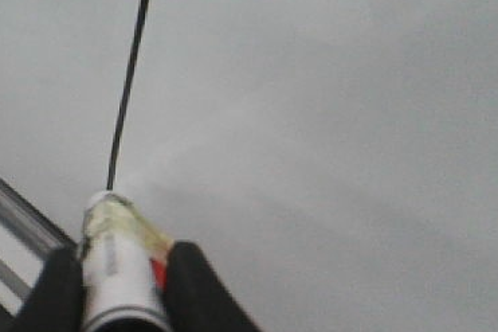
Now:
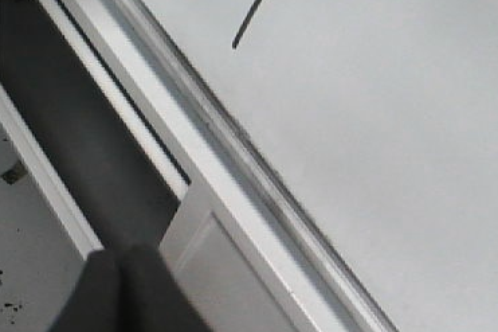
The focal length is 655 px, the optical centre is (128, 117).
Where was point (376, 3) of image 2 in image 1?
[243, 109]
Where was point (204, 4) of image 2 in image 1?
[60, 162]
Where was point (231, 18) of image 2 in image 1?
[92, 170]
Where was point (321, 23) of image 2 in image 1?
[190, 150]
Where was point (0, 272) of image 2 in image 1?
out of view
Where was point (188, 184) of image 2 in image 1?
out of view
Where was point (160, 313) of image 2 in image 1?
on the gripper
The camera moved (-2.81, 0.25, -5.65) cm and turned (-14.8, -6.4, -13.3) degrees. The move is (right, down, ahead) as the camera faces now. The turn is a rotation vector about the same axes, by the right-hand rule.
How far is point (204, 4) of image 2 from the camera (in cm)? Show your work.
Match in image 1: (60, 162)
Lens distortion: small
With the camera's turn undone = (60, 162) rotated by (14.8, 6.4, 13.3) degrees = (144, -16)
Shift in x = 144 - 204 = -60 px
Pixels from centre = 144 - 128 = 16 px
Depth = (focal length × move right - pixels from centre × move ahead) / shift = (655 × (-2.81) - 16 × (-5.65)) / (-60) = (-1840.55 - (-90.4)) / (-60) = -1750.15 / (-60) = 29.2 cm
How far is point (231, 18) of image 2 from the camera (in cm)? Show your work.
Match in image 1: (92, 170)
Lens distortion: small
With the camera's turn undone = (92, 170) rotated by (14.8, 6.4, 13.3) degrees = (173, 0)
Shift in x = 173 - 231 = -58 px
Pixels from centre = 173 - 128 = 45 px
Depth = (focal length × move right - pixels from centre × move ahead) / shift = (655 × (-2.81) - 45 × (-5.65)) / (-58) = (-1840.55 - (-254.25)) / (-58) = -1586.3 / (-58) = 27.3 cm
